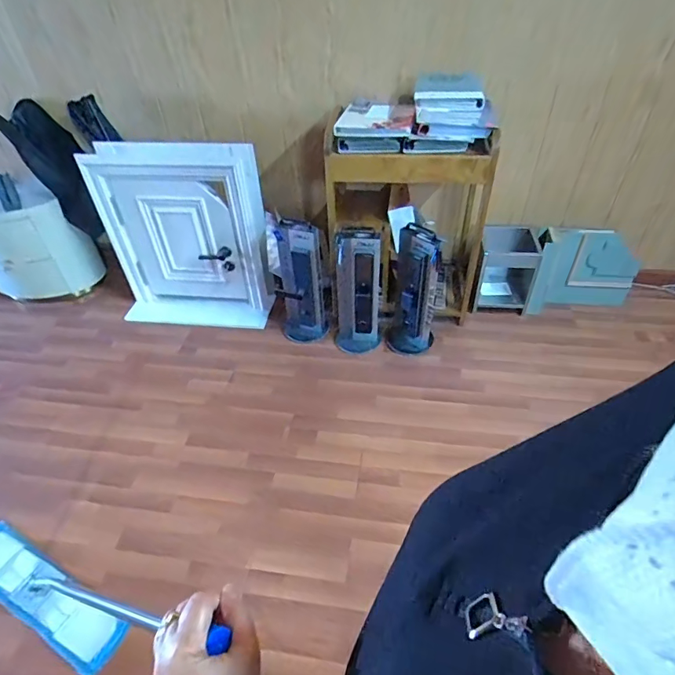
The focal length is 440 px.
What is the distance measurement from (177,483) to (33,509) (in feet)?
1.578

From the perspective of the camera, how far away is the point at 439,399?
174.4 centimetres

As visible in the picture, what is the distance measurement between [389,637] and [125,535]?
1400mm

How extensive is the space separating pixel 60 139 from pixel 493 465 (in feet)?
8.404

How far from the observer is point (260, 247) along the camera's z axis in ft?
6.601

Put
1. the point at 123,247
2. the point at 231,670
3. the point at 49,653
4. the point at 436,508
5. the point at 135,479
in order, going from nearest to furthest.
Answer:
the point at 436,508
the point at 231,670
the point at 49,653
the point at 135,479
the point at 123,247

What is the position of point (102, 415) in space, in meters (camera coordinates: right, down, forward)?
(-0.907, 0.301, 1.706)

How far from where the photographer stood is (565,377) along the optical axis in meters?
1.862

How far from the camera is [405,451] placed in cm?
158.2

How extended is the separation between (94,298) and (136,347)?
562 millimetres

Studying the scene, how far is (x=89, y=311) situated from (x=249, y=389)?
1.135 m

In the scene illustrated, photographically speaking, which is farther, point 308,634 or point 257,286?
point 257,286

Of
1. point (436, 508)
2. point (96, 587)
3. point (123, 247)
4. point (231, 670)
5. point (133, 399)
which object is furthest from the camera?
point (123, 247)

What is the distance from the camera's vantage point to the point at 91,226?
86.78 inches

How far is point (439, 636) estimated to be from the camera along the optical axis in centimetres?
23.0

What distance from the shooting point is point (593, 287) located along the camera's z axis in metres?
2.111

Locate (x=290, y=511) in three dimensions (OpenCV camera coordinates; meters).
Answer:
(-0.154, 0.563, 1.432)

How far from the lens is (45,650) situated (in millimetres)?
1177

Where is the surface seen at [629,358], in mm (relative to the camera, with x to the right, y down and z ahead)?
(1300, 93, 1971)

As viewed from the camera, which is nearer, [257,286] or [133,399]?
[133,399]

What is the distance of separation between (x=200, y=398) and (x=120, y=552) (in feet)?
2.104

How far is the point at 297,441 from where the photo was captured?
1.618m
